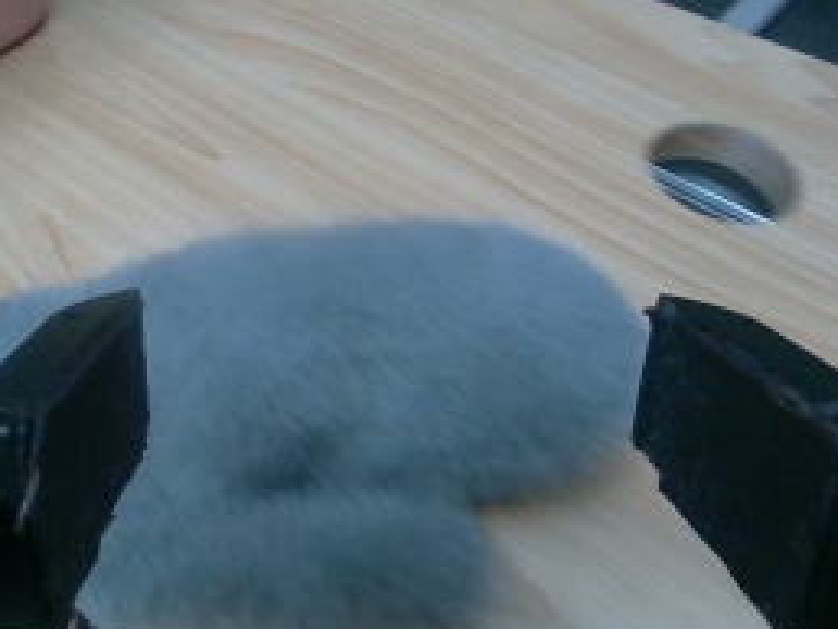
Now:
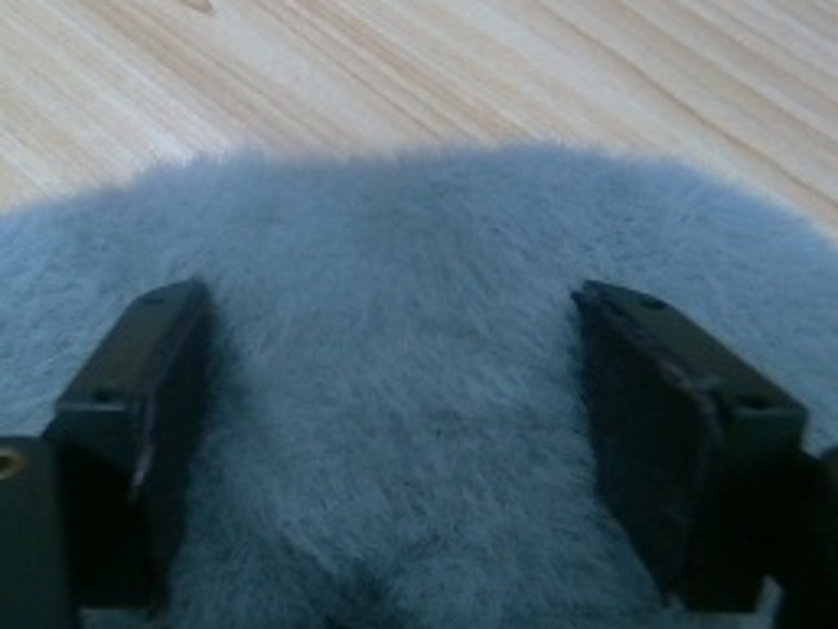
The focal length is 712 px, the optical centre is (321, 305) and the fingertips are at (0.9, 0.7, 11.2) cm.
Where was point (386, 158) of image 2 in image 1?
[322, 228]
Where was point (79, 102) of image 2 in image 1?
[142, 218]
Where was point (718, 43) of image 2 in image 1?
[544, 153]
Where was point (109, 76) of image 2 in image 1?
[159, 201]
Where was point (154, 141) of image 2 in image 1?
[189, 237]
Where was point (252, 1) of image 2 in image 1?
[245, 149]
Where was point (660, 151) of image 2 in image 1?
[505, 220]
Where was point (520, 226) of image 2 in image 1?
[403, 259]
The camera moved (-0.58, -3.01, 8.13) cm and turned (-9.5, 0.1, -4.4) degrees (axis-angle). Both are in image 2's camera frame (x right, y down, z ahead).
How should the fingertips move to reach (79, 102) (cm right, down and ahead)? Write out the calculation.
Same point in image 1: (142, 218)
Lens distortion: small
With the camera's turn undone = (142, 218) rotated by (9.5, -0.1, 4.4) degrees = (146, 80)
Disparity in x = 146 - 79 = 67 px
Pixels from centre = 146 - 321 = -175 px
Depth = (focal length * move right - pixels from centre * move ahead) / disparity = (712 * (-0.58) - (-175) * 8.13) / 67 = (-412.96 - (-1422.75)) / 67 = 1009.79 / 67 = 15.1 cm
Right of the camera = (x - centre x) * depth / focal length = (79 - 321) * 15.1 / 712 = -5.1 cm
Down from the camera = (y - centre y) * depth / focal length = (102 - 305) * 15.1 / 712 = -4.3 cm
From the fingertips = (right, down, depth) - fingertips = (-5.1, -4.3, 15.1) - (0.9, 0.7, 11.2) = (-6.0, -5.0, 3.9) cm
Would closing now pinch that exact spot? no
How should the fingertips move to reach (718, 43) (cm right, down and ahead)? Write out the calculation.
Same point in image 1: (544, 153)
Lens distortion: small
With the camera's turn undone = (544, 153) rotated by (9.5, -0.1, 4.4) degrees = (570, 43)
Disparity in x = 570 - 718 = -148 px
Pixels from centre = 570 - 321 = 249 px
Depth = (focal length * move right - pixels from centre * move ahead) / disparity = (712 * (-0.58) - 249 * 8.13) / (-148) = (-412.96 - 2024.37) / (-148) = -2437.33 / (-148) = 16.5 cm
Right of the camera ~ 9.4 cm
Down from the camera ~ -6.1 cm
From the fingertips = (right, down, depth) - fingertips = (9.4, -6.1, 16.5) - (0.9, 0.7, 11.2) = (8.5, -6.8, 5.3) cm
Would closing now pinch that exact spot? no
